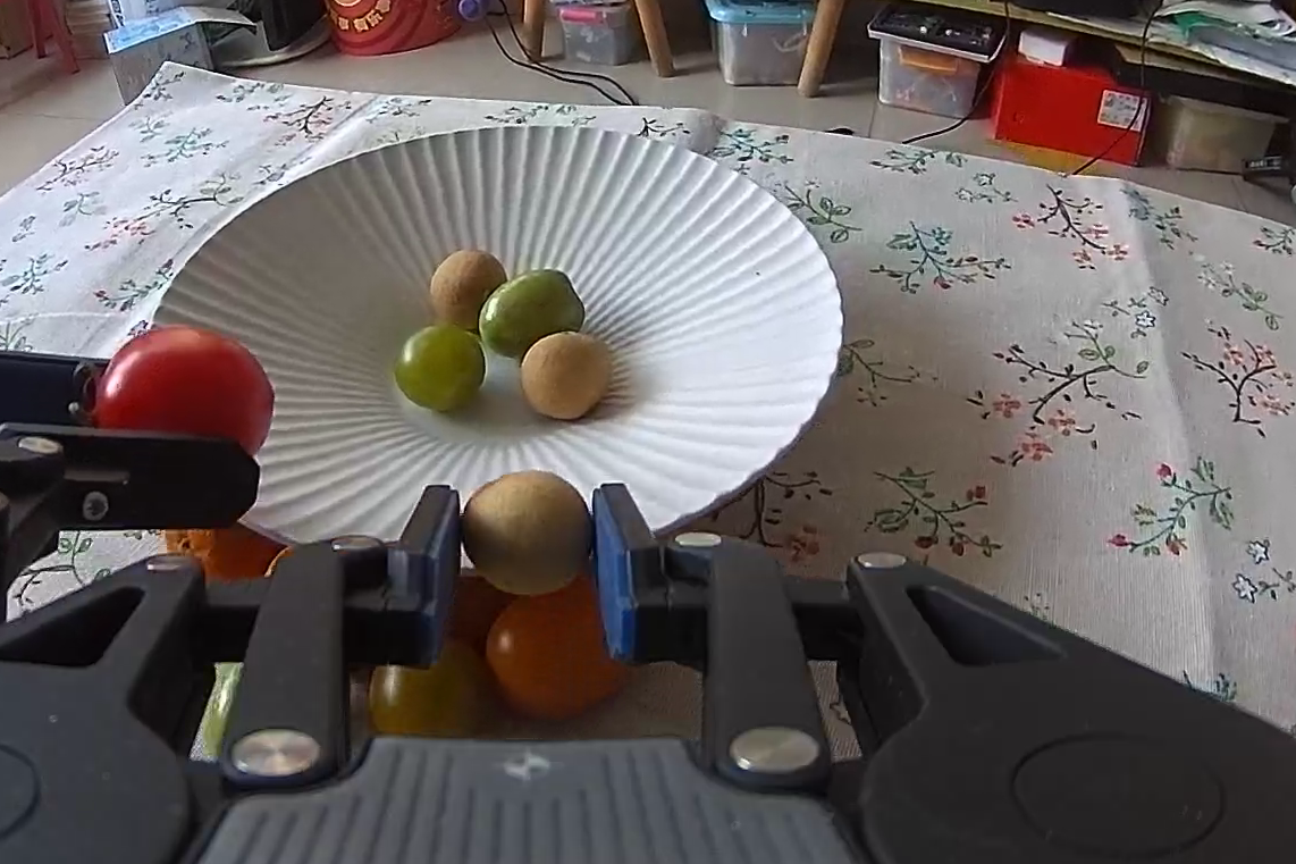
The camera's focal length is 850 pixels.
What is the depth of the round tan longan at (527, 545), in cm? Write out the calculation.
True size: about 2.1 cm
Edges: (519, 471), (533, 595)
Size in pixels = sqrt((533 - 519)^2 + (595 - 471)^2) = 125 px
Depth = focal length * true size / size in pixels = 850 * 2.1 / 125 = 14.3 cm
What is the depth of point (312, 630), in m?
0.07
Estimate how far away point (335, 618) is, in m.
0.08
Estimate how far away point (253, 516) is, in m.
0.18
